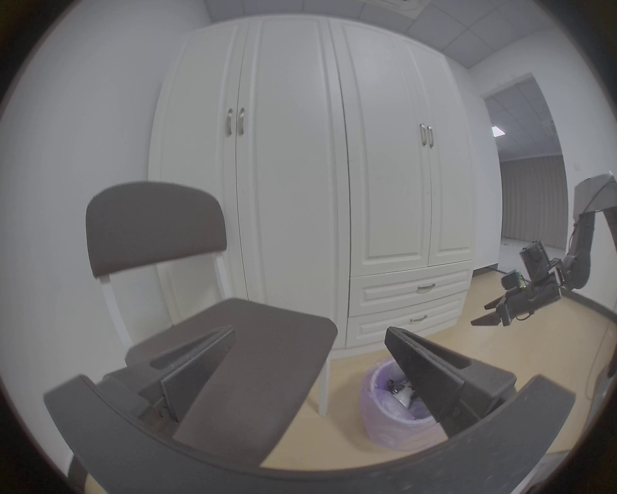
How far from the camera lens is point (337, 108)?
20.14 inches

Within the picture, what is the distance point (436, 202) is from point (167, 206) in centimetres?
97.9

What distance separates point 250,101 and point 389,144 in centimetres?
55.7

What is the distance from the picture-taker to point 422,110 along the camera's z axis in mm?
536

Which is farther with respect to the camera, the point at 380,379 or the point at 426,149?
the point at 426,149

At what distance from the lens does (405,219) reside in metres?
0.620

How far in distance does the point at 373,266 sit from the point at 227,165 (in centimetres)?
66.6

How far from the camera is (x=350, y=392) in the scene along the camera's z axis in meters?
0.536

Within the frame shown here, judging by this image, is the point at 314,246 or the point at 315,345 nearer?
the point at 315,345

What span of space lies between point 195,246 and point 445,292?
1113 mm

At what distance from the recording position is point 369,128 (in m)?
0.537

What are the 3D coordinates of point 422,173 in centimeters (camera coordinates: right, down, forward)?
(49.1, -32.0, 59.2)

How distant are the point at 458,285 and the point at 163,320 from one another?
5.543 feet

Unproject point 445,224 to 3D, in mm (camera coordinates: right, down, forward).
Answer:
(650, -114, 647)

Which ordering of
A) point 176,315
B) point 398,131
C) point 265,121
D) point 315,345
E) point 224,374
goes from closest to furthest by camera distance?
1. point 224,374
2. point 315,345
3. point 265,121
4. point 398,131
5. point 176,315

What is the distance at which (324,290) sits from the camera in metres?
0.638

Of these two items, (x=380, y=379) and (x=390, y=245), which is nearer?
(x=380, y=379)

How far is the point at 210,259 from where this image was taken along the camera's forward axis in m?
0.562

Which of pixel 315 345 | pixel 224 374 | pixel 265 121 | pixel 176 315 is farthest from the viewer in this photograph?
pixel 176 315

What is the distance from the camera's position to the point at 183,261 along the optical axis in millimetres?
561

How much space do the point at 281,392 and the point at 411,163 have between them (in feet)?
2.704

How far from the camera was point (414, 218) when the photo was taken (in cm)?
62.4

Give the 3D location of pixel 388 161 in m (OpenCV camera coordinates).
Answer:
(0.311, -0.337, 0.569)
